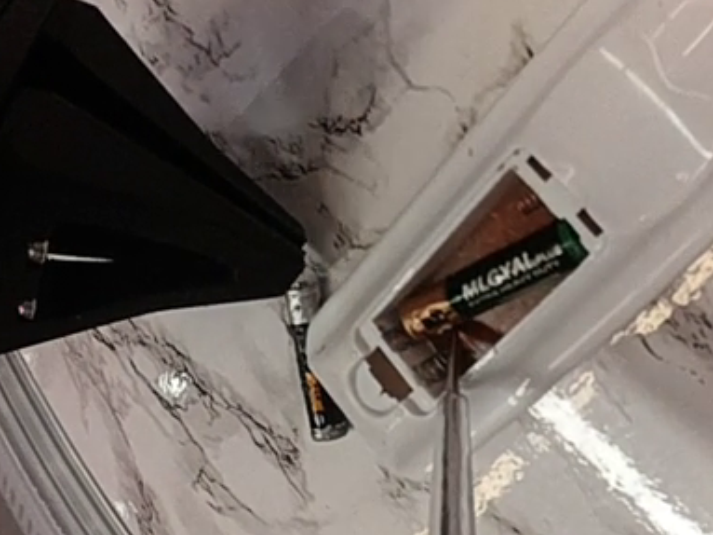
> how far away is pixel (538, 355) from the camera in this shot
Report lengths in cm. Leave out the unit.
11.6
> Please tell me the depth of pixel (605, 291) as seen from the camera. Report lengths in cm. Leave out the unit.
10.7
> How far away does pixel (121, 416) sit from the point where this was shot? Report lengths in cm. Leave out the unit.
24.5
> How far from the camera would you say pixel (261, 397) is? Report lengths in cm. Leave out the unit.
19.2
> What distance separates pixel (149, 373) from the camera? Report lengths in cm. Leave out the unit.
22.7
